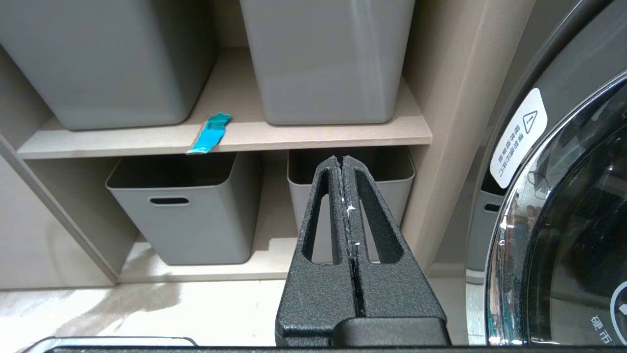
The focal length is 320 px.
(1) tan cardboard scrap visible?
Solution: No.
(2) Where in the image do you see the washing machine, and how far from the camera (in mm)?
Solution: (563, 196), 284 mm
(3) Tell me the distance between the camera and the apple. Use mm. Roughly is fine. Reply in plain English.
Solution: There isn't an apple in this view.
